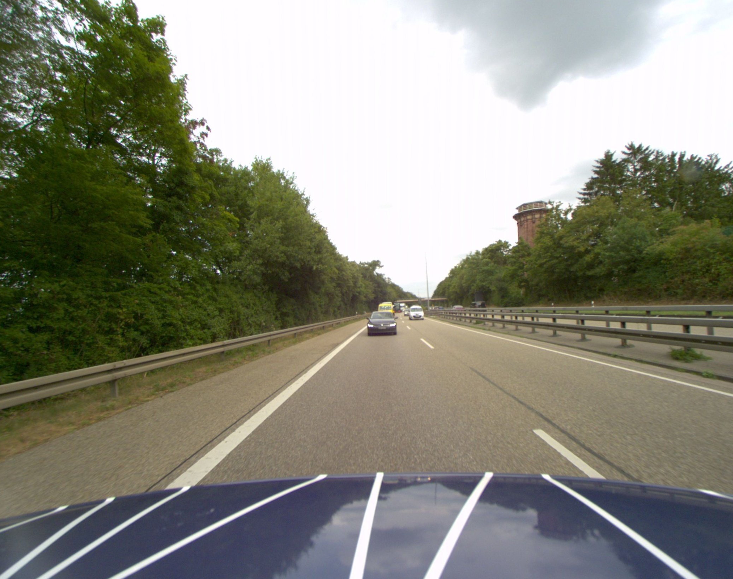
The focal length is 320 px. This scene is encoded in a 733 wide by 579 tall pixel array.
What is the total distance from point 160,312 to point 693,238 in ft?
119

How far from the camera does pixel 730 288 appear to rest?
21.4 m

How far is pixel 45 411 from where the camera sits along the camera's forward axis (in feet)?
17.7

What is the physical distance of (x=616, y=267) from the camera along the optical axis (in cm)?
3296

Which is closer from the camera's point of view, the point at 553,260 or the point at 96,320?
the point at 96,320

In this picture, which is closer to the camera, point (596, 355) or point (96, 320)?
point (596, 355)

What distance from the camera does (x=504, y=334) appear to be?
1657cm

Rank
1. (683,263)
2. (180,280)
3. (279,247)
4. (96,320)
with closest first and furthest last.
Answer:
1. (96,320)
2. (180,280)
3. (279,247)
4. (683,263)

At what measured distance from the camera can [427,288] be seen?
6910 cm

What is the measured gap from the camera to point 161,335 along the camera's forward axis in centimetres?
1126

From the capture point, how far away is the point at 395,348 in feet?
41.0

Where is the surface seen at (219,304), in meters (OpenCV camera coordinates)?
(-6.62, 0.72, 14.90)

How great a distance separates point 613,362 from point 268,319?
17.2m

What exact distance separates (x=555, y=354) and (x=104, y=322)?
13543mm

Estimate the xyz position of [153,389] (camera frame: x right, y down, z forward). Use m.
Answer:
(-4.55, 2.16, 6.99)

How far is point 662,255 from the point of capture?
27486 mm

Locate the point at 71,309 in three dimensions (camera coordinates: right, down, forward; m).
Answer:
(-7.45, 0.53, 8.49)

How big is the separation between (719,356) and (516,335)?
9.07 meters

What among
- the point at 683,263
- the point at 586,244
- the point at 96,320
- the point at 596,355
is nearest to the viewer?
the point at 596,355

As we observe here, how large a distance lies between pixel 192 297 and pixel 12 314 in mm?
6000

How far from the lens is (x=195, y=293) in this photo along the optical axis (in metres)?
14.7

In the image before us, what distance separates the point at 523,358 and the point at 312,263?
16847 mm

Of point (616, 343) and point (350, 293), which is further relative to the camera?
point (350, 293)
